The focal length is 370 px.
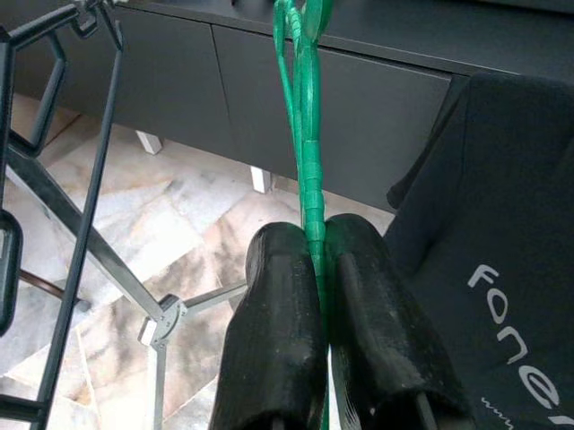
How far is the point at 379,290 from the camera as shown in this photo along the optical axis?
0.210ft

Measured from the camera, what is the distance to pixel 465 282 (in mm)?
333

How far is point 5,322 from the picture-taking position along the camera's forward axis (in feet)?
0.490

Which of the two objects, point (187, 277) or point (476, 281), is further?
point (187, 277)

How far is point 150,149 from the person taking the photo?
1.101m

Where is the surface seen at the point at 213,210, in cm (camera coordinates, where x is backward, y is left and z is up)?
(-101.4, 21.5, 1.0)

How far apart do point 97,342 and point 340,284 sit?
916 mm

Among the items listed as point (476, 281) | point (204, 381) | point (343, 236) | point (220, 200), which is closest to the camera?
point (343, 236)

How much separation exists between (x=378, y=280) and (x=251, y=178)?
40.46 inches

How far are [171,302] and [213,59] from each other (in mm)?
409

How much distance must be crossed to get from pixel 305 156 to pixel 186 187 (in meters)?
1.011

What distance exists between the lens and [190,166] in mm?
1104

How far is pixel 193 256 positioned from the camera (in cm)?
93.6

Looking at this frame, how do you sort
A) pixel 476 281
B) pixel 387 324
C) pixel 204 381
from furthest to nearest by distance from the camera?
pixel 204 381 → pixel 476 281 → pixel 387 324

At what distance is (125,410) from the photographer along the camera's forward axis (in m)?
0.742

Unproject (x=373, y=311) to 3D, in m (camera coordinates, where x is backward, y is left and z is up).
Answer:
(-0.061, -0.014, -0.016)

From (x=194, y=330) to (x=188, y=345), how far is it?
35 mm

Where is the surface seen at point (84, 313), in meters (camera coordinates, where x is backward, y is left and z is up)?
(-0.857, 0.490, -0.235)

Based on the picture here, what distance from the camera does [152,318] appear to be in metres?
0.512

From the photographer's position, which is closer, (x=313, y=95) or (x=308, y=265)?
(x=308, y=265)

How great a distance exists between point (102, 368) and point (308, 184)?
87.8 centimetres

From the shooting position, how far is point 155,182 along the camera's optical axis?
1.072 meters

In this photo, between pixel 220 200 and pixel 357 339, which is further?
pixel 220 200
